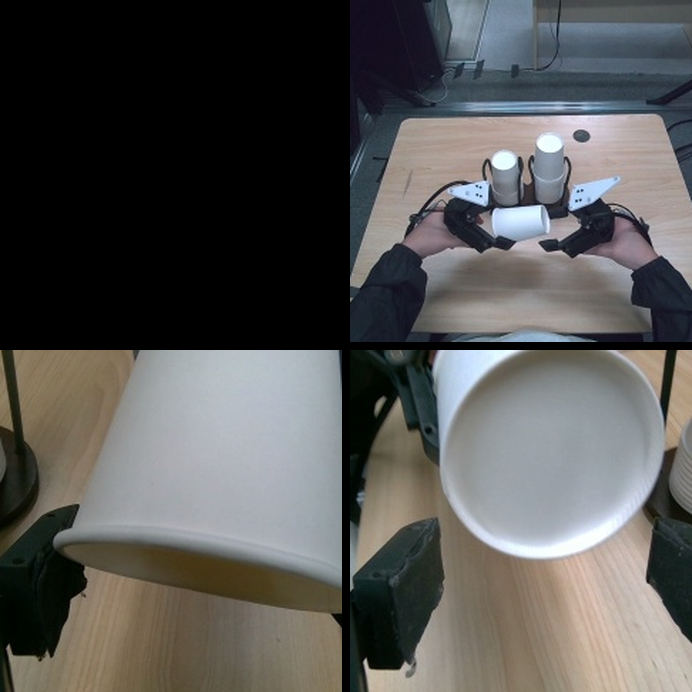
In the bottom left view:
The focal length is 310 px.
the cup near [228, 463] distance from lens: 2.2 inches.
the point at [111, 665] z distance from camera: 7.2 inches.
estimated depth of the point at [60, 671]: 6.9 inches.
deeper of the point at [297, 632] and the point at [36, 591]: The point at [297, 632].
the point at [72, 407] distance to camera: 11.7 inches.
